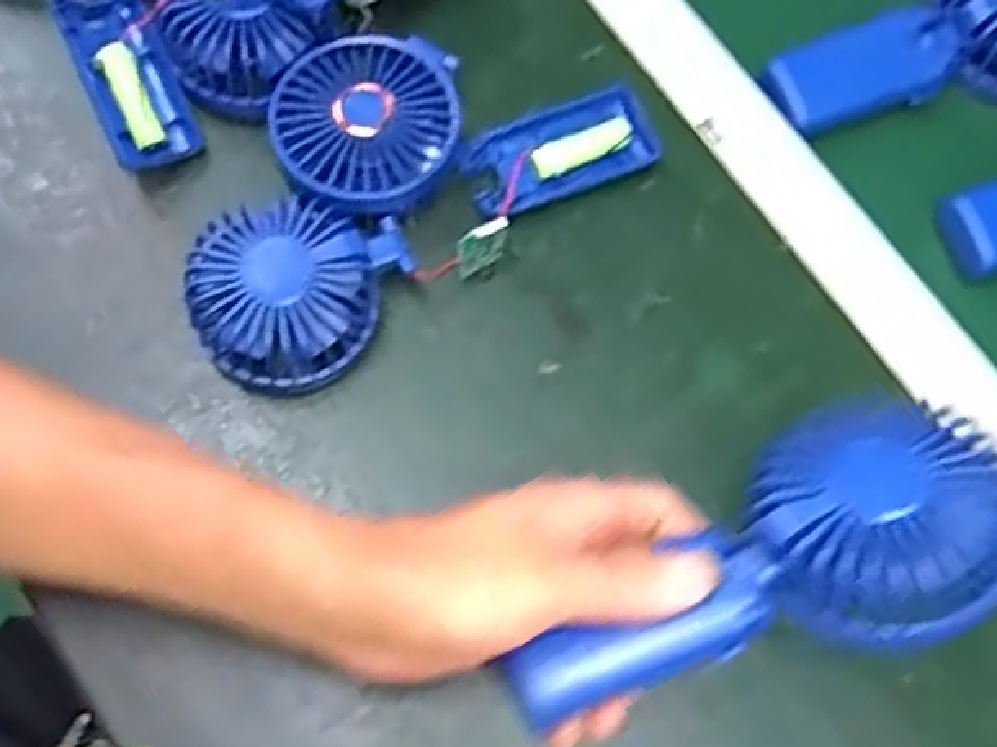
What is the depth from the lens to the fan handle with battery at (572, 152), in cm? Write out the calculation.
Edges: (473, 201), (656, 135)
Real span across the line of sight ≈ 9.6 cm
Span in the image = √((656 - 473)² + (201 - 135)²) = 195 px
Focal length ≈ 1010 px
Depth = focal length · real span / span in the image = 1010 · 9.6 / 195 = 49.7 cm
